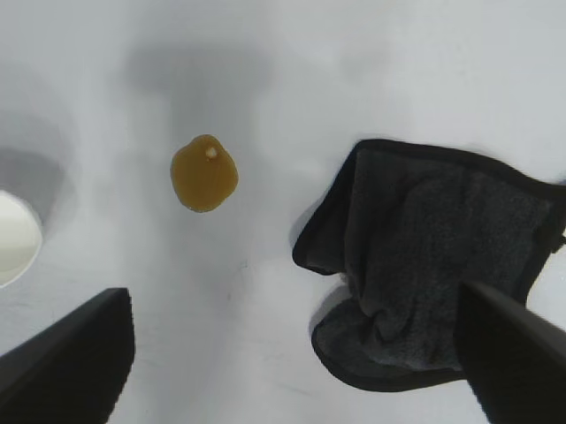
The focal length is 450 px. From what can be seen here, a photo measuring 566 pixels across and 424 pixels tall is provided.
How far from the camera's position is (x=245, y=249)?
26.9 cm

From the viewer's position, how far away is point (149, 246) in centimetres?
28.7

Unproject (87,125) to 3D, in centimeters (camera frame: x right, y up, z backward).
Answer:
(-13.1, 5.0, -30.2)

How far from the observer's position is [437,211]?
8.87 inches

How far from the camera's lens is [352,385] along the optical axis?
0.247m

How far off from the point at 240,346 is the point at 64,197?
15.5cm

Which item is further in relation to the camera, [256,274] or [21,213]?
[21,213]

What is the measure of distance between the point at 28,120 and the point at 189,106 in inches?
4.82

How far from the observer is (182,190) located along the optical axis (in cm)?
27.6

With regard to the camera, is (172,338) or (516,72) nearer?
(516,72)

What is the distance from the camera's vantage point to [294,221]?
26.0 centimetres

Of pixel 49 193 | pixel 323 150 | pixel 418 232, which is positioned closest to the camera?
pixel 418 232

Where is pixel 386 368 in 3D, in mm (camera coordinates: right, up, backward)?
(53, -88, -241)

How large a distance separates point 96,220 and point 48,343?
0.234 meters

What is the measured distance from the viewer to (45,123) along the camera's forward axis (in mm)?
311

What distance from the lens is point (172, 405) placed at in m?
0.280

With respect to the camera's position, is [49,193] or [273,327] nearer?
[273,327]

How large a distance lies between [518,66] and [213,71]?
16.7 centimetres

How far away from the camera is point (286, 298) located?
0.858 ft

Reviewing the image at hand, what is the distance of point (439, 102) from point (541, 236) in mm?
83

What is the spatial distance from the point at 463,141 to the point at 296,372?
0.156 m

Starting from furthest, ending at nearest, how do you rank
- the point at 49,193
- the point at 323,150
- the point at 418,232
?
the point at 49,193 > the point at 323,150 > the point at 418,232

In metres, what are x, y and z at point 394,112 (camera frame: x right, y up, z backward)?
(0.059, 0.048, -0.245)
